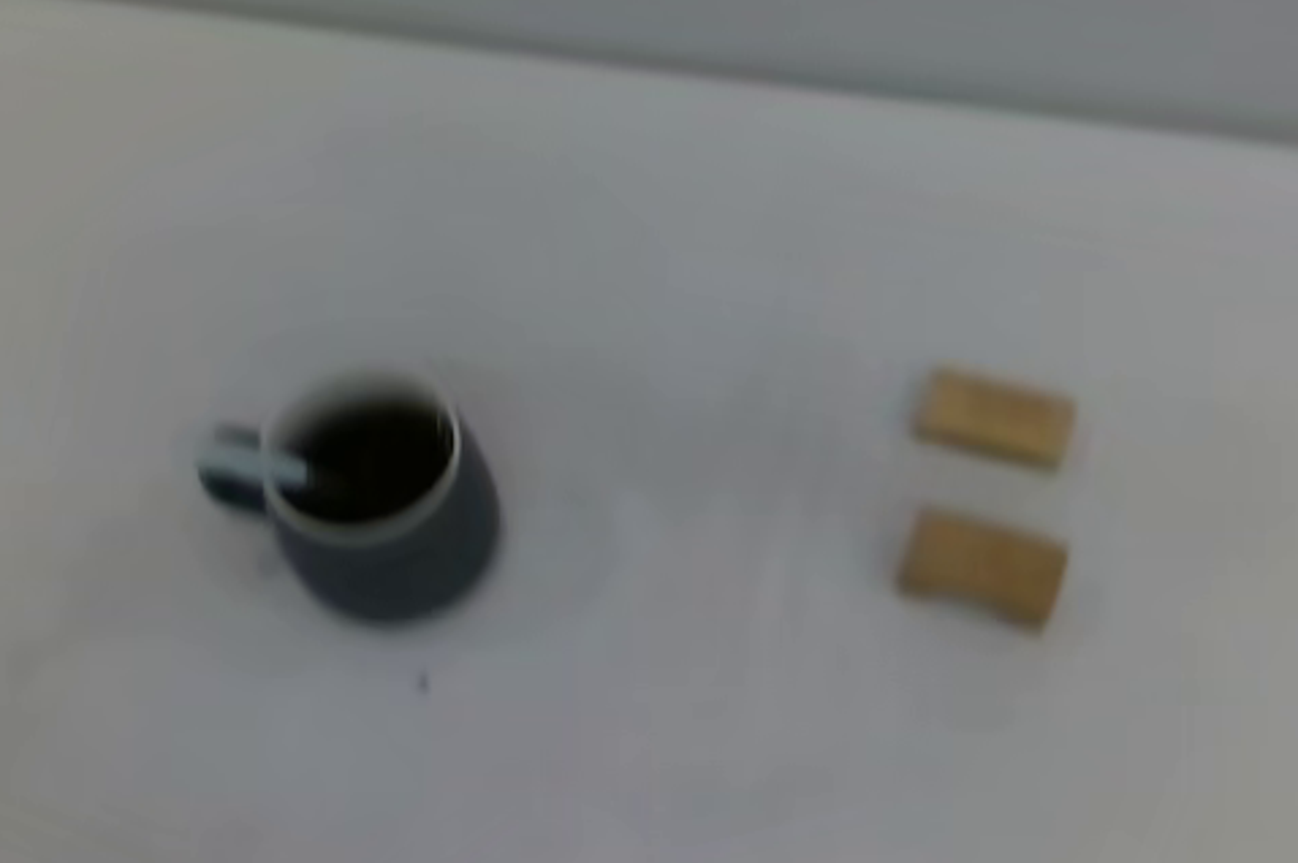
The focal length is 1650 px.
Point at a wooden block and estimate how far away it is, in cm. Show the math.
Location: (968, 560)
Opposite edges: (909, 546), (1058, 588)
Apparent size = sqrt((1058 - 909)^2 + (588 - 546)^2) = 155 px
Real size ≈ 5.8 cm
Depth = focal length * real size / apparent size = 1650 * 5.8 / 155 = 61.7 cm
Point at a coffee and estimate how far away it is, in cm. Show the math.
Location: (376, 454)
Opposite edges: (308, 461), (446, 461)
Apparent size = 446 - 308 = 138 px
Real size ≈ 5.8 cm
Depth = focal length * real size / apparent size = 1650 * 5.8 / 138 = 69.3 cm
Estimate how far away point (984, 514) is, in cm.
68.1
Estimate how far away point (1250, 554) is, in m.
0.66
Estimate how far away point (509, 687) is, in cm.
67.4
